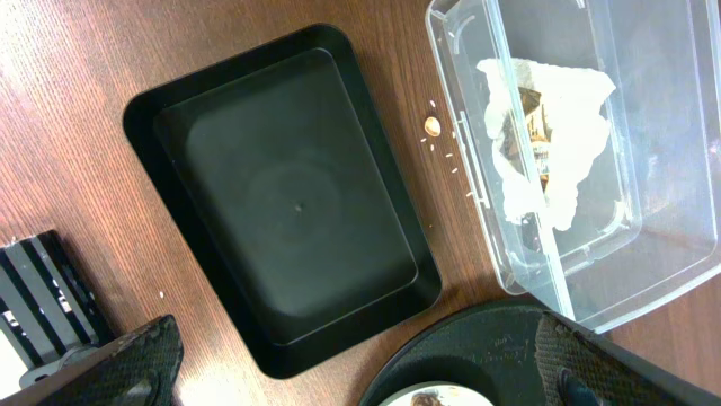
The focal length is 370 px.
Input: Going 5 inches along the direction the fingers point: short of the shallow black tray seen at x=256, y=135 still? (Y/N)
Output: Y
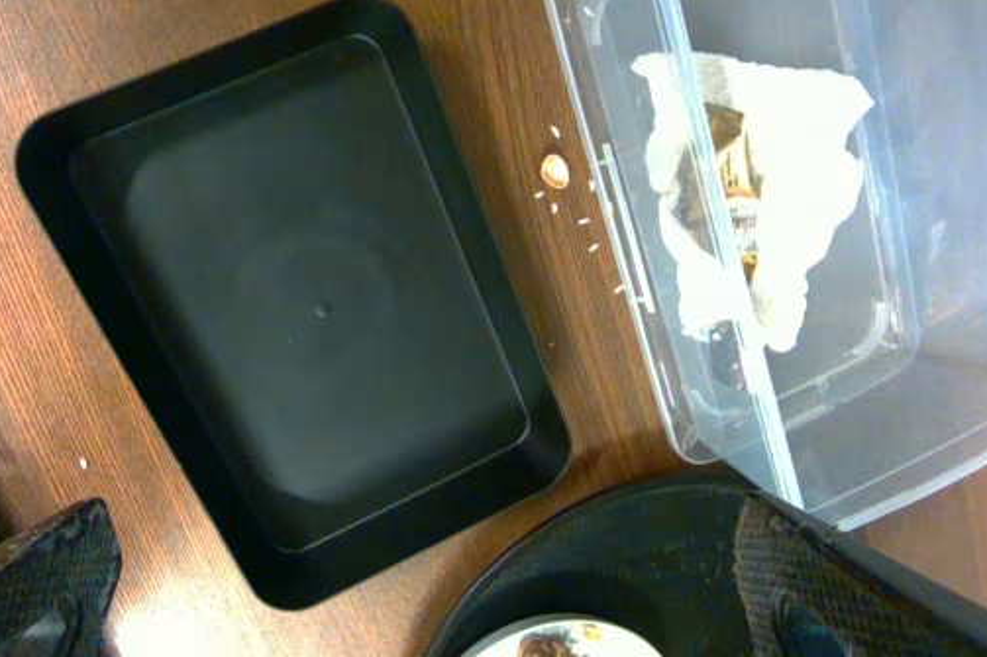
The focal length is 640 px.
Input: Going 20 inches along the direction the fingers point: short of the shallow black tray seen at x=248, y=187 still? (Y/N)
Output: N
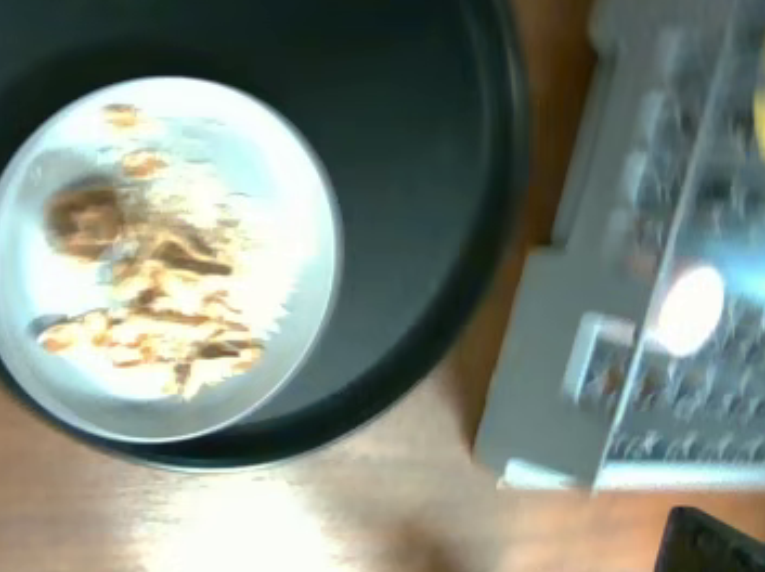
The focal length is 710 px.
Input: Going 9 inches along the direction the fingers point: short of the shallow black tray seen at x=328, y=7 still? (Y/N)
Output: Y
